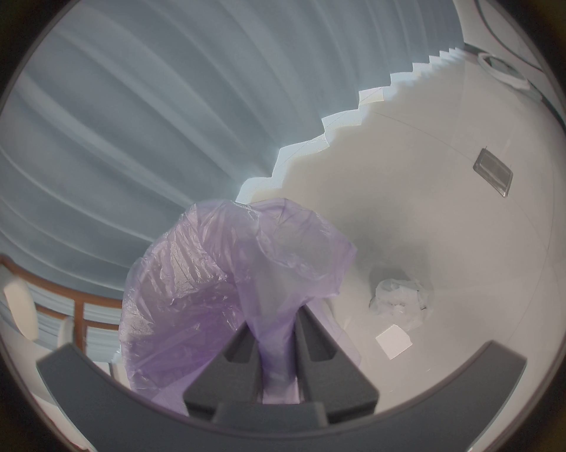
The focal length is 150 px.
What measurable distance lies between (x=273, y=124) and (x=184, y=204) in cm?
38.8

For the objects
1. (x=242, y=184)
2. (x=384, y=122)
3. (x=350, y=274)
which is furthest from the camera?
(x=242, y=184)

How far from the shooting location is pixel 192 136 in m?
0.34

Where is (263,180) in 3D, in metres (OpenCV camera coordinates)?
(-0.062, -0.153, 0.495)

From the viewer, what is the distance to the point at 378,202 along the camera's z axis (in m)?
0.31

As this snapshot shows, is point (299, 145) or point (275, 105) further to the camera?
point (299, 145)

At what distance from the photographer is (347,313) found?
0.26 m

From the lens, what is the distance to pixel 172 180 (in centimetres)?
32.5

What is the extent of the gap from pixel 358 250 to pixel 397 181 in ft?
0.62

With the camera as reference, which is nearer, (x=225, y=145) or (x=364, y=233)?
(x=364, y=233)

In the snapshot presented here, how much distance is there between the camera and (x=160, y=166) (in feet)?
0.97

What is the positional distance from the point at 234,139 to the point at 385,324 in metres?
0.53

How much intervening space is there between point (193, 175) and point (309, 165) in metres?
0.34

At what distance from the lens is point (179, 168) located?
1.120 ft

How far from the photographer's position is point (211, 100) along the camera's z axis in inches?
10.06

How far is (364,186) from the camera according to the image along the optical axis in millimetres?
334

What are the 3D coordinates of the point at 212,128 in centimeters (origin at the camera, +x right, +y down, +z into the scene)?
(-17.7, -24.9, 32.3)

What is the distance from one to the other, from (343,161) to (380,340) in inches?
16.87

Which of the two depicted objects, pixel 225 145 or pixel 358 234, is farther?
pixel 225 145

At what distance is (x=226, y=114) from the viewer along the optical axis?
0.958 feet

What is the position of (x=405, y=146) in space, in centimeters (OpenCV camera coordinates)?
(32.2, -20.8, 30.1)

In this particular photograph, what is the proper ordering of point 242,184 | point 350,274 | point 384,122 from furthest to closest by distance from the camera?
point 242,184 → point 384,122 → point 350,274

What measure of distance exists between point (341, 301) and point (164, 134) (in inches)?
22.33
